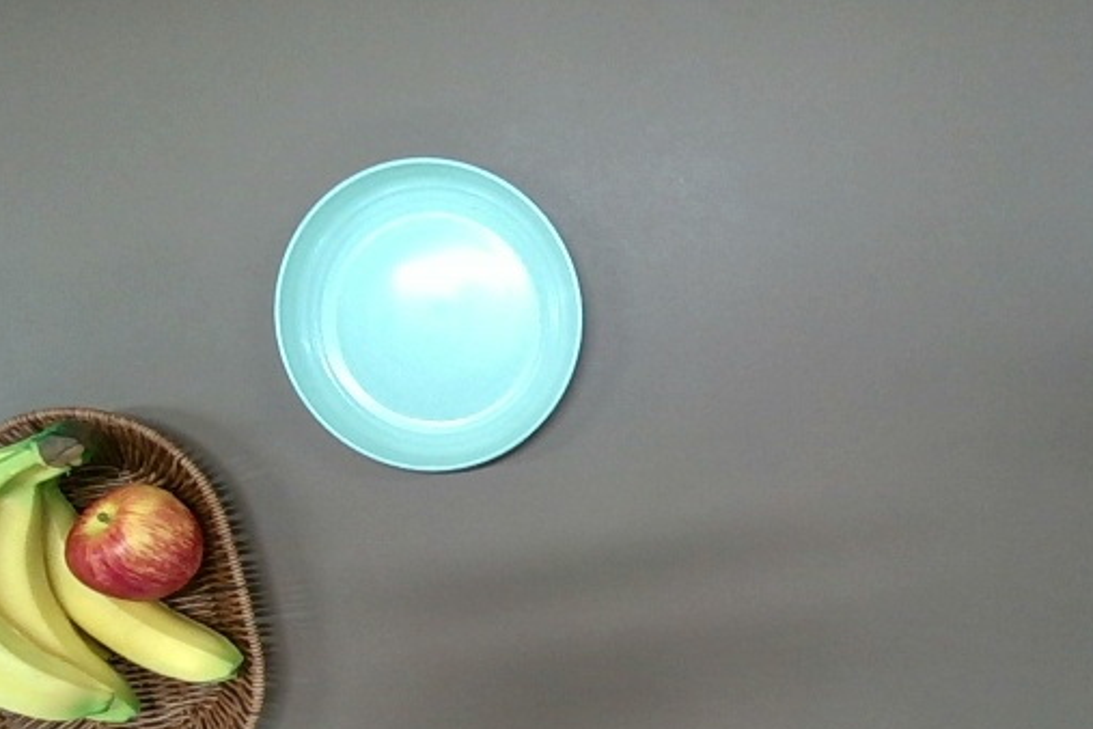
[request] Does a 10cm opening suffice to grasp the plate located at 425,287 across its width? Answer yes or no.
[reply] No
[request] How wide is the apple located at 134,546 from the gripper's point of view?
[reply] 7.2cm
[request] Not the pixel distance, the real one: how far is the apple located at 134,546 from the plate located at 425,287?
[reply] 24.5cm
